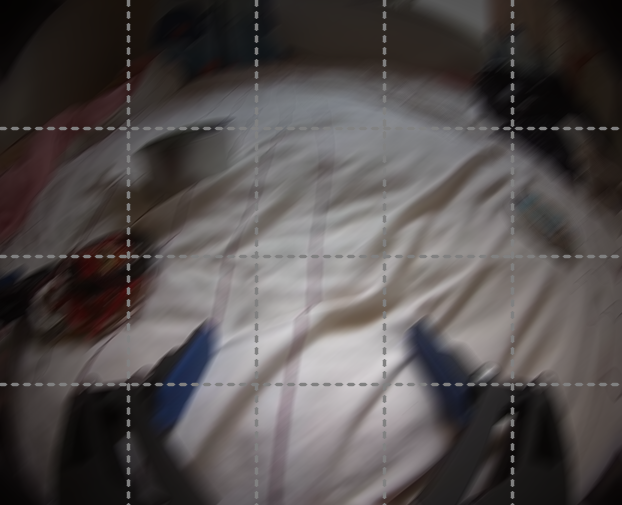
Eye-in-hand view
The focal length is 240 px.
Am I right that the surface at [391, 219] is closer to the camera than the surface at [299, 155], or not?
Yep
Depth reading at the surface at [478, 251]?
5.2 inches
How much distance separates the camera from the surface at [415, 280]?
4.8 inches
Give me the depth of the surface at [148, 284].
4.7 inches
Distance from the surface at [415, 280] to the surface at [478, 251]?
2.3 inches
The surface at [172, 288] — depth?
4.9 inches
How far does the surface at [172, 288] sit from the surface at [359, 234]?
4.7 inches
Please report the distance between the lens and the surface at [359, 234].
5.9 inches
